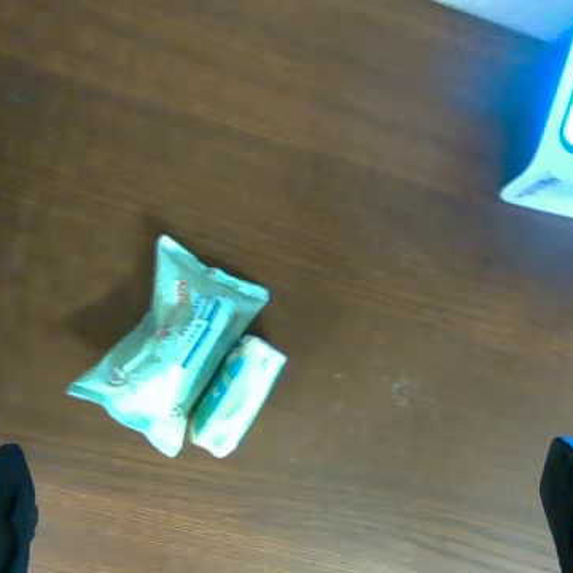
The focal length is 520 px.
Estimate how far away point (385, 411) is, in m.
0.39
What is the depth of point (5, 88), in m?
0.36
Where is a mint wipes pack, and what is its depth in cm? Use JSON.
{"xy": [147, 382], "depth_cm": 31.9}
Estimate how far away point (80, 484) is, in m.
0.35
